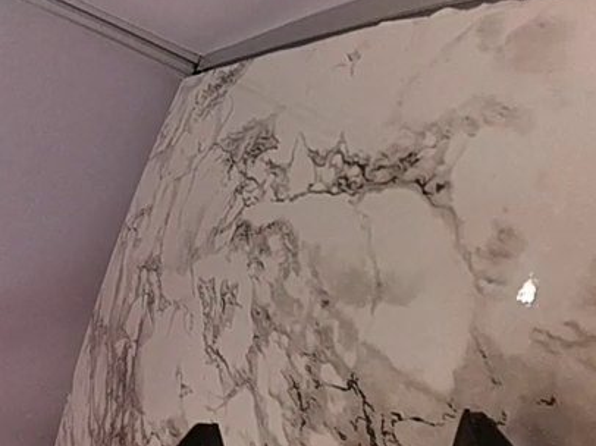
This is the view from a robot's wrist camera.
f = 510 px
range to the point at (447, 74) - 16 centimeters
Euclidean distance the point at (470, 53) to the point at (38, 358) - 77 centimeters
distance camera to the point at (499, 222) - 12 centimeters
